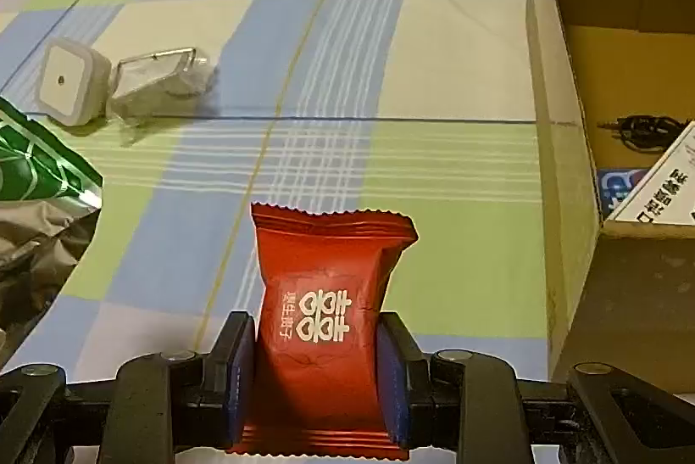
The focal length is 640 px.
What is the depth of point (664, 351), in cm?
24.9
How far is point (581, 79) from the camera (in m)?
0.453
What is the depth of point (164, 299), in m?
0.373
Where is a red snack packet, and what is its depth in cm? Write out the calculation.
Position in the image: (326, 268)
Opposite edges: (320, 454), (332, 215)
Size in pixels = sqrt((332 - 320)**2 + (454 - 215)**2) = 239 px
Physical size ~ 5.8 cm
Depth = focal length * physical size / size in pixels = 640 * 5.8 / 239 = 15.5 cm
